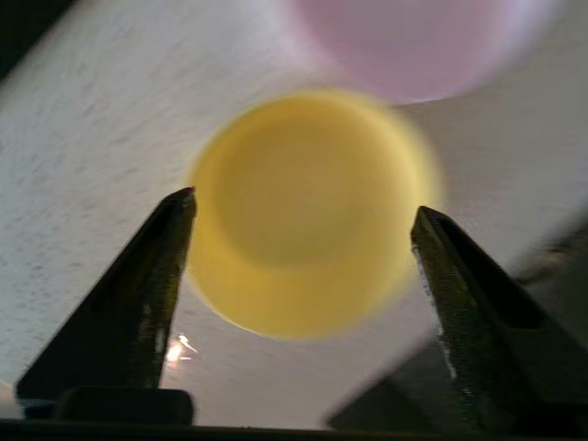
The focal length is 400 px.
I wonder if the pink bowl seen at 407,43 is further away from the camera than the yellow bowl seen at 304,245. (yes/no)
No

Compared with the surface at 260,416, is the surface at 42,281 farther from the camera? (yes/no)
No

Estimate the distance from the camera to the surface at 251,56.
19.9cm

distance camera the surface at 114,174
20.6cm

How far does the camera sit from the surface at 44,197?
20.2cm

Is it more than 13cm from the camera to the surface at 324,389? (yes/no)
Yes

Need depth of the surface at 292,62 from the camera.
20.4cm

